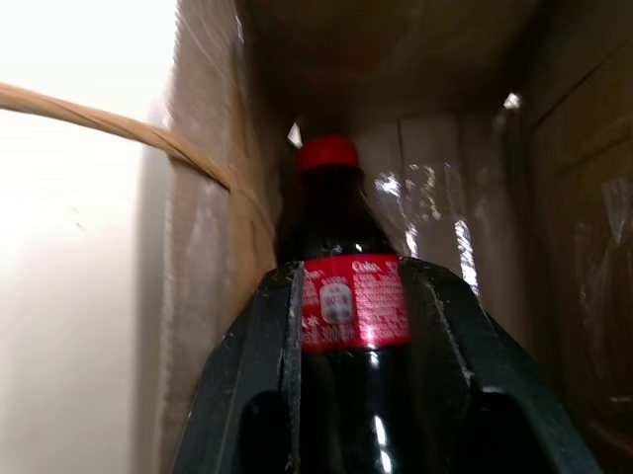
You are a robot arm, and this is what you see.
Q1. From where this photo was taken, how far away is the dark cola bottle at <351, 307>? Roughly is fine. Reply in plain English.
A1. About 4 in from the camera.

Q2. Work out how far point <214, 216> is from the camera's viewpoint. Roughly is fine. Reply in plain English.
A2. I'd estimate 3 in.

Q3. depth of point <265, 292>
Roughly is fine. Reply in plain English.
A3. Estimated at 3 in.

